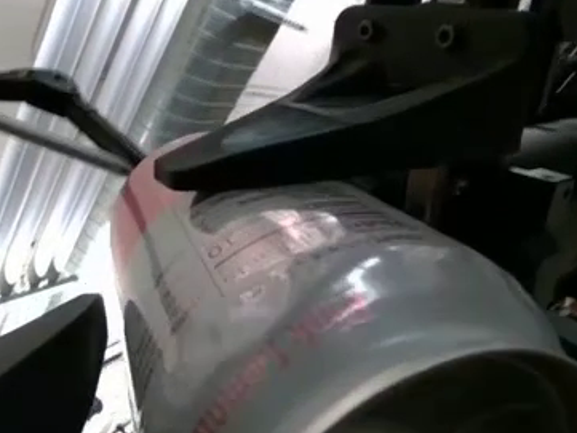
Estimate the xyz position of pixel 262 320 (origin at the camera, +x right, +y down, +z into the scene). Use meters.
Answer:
(-0.004, 0.014, 0.070)

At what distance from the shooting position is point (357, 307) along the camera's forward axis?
67 millimetres

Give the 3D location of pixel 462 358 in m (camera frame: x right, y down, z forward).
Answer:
(0.021, 0.017, 0.063)

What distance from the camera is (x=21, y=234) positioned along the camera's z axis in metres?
0.960

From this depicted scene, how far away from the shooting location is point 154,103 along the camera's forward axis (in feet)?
3.197

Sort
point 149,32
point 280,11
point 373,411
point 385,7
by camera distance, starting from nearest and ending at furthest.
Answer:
point 373,411 < point 385,7 < point 149,32 < point 280,11

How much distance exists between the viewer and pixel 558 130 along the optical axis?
178 mm

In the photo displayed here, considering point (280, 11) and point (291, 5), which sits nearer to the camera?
point (280, 11)

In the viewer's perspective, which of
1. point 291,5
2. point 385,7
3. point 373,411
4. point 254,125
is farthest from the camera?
point 291,5

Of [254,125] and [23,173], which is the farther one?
[23,173]

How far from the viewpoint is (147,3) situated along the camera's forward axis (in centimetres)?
87.4

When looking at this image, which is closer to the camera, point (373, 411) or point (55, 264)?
point (373, 411)

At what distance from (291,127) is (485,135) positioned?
1.74 inches

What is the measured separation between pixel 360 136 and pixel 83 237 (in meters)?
1.020

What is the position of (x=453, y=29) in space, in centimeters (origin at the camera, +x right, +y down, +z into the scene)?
(3.9, -4.5, 12.8)

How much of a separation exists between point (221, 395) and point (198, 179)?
5.0 centimetres

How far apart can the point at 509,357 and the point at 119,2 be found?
92.1 centimetres

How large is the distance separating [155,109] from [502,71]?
933 mm

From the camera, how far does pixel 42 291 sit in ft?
3.426

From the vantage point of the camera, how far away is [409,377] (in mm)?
61

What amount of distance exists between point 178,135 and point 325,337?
1.009 m

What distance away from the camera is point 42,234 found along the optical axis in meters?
0.987

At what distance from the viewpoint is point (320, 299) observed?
0.069 metres
